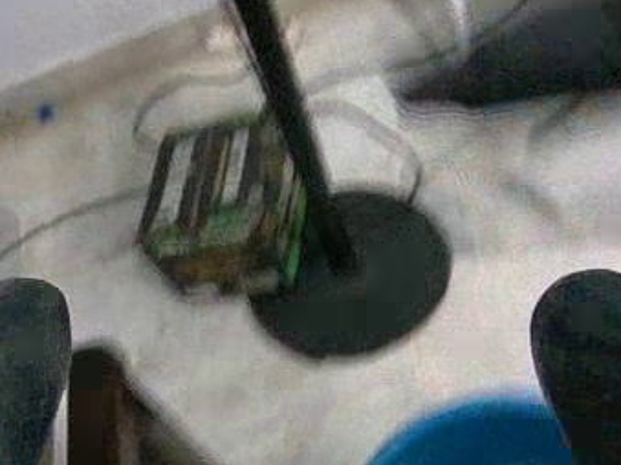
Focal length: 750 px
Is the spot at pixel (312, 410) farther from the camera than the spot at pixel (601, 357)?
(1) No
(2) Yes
2
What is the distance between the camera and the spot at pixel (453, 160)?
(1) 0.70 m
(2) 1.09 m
2
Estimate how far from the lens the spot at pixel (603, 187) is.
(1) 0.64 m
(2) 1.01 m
2
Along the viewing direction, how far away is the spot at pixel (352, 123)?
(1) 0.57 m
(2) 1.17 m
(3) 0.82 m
2
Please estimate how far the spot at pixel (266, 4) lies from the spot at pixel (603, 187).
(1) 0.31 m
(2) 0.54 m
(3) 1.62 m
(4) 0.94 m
2
